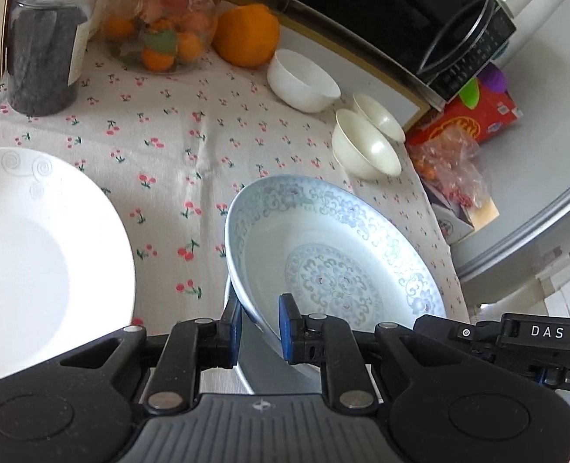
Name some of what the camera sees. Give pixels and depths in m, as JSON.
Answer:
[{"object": "white plate", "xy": [15, 247], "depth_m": 0.149}]

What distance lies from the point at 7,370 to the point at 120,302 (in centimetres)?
8.3

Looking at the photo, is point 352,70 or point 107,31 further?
point 352,70

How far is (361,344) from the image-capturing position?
0.314 ft

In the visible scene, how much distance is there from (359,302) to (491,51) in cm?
56.9

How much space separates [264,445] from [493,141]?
1047 millimetres

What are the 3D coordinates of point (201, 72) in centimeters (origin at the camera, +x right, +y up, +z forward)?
(-9.9, 19.3, 34.8)

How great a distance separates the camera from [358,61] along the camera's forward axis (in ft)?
1.72

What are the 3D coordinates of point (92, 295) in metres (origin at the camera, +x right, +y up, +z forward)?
(-0.109, -0.037, 0.159)

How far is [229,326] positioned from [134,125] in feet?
0.74

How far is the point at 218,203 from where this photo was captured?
0.26 metres

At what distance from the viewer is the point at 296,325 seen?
4.38 inches

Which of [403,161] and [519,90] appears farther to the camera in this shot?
[519,90]

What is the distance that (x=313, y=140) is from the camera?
0.41 m

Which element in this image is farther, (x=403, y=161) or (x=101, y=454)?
(x=403, y=161)

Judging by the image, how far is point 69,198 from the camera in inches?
6.72

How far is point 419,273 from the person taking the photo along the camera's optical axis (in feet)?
0.78

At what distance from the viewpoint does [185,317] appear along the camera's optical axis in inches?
7.66
